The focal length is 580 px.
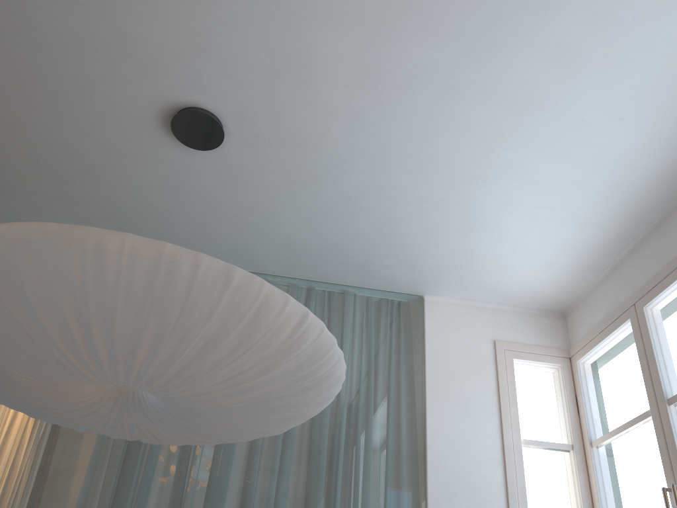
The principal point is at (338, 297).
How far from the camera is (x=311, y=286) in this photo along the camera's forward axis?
12.0 ft

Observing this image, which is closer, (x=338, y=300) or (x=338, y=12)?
(x=338, y=12)

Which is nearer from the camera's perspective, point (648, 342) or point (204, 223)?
point (648, 342)

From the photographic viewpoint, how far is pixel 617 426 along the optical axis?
1067 inches

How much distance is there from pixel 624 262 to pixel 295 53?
7.04 ft

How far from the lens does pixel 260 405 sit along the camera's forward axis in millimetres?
1914

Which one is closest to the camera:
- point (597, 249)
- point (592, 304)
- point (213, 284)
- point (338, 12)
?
point (213, 284)

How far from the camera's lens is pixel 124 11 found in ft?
7.18

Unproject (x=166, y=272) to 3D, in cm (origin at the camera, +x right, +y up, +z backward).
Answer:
(-43, 6, -145)

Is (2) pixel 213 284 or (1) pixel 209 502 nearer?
(2) pixel 213 284

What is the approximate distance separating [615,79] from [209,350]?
189 cm

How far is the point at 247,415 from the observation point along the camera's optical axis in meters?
1.98

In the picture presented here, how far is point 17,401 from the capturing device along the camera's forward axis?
198 cm

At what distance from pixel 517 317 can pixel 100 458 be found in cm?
260

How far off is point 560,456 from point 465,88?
1185 inches

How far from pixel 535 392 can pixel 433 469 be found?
94.9ft

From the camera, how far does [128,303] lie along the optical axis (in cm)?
148

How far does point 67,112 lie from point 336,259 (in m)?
1.60

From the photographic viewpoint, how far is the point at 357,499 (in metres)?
3.05

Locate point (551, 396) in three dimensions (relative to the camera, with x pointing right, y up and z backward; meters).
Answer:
(10.95, -5.07, -30.11)

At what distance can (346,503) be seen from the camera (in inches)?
119

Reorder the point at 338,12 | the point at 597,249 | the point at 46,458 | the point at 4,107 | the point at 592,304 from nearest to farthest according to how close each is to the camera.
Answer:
1. the point at 338,12
2. the point at 4,107
3. the point at 46,458
4. the point at 597,249
5. the point at 592,304

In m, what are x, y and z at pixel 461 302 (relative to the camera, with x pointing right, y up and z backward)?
(0.80, -0.03, -3.78)
